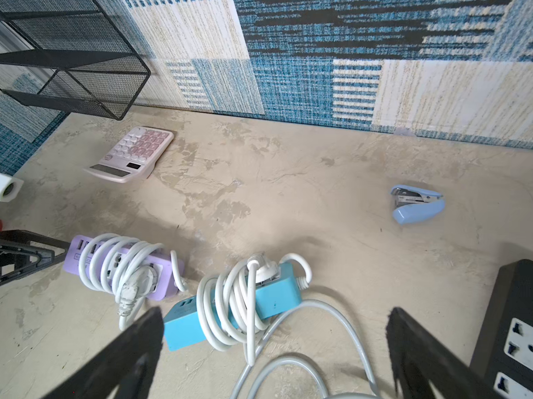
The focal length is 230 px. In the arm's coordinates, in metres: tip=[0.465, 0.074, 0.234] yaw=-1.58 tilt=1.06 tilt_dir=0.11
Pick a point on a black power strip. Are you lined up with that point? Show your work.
Black power strip: pixel (519, 361)
Where the gripper would land if lowered straight down: (315, 346)
Gap right in the image ≈ 0.187 m
Gap up in the image ≈ -0.011 m
Image right, in the arm's axes = (cos(yaw), sin(yaw)) = (cos(-1.58), sin(-1.58)) = (-0.009, -1.000)
Image up, in the arm's axes = (-sin(yaw), cos(yaw)) = (1.000, -0.009)
Move = gap right × image right + gap up × image up = 0.187 × (-0.009, -1.000) + (-0.011) × (1.000, -0.009) = (-0.013, -0.187) m
New position = tip + move = (0.465, 0.074) + (-0.013, -0.187) = (0.452, -0.113) m
Distance to move = √((-0.013)² + (-0.187)²) = 0.187 m
Lined up (within 0.02 m)? 0.187 ≥ 0.02, so no
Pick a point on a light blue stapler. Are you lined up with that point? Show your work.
Light blue stapler: pixel (419, 203)
Where the gripper would land if lowered straight down: (315, 346)
Gap right in the image ≈ 0.148 m
Gap up in the image ≈ 0.145 m
Image right, in the arm's axes = (cos(yaw), sin(yaw)) = (cos(-1.58), sin(-1.58)) = (-0.009, -1.000)
Image up, in the arm's axes = (-sin(yaw), cos(yaw)) = (1.000, -0.009)
Move = gap right × image right + gap up × image up = 0.148 × (-0.009, -1.000) + 0.145 × (1.000, -0.009) = (0.144, -0.149) m
New position = tip + move = (0.465, 0.074) + (0.144, -0.149) = (0.609, -0.075) m
Distance to move = √(0.144² + (-0.149)²) = 0.207 m
Lined up (within 0.02 m)? 0.207 ≥ 0.02, so no
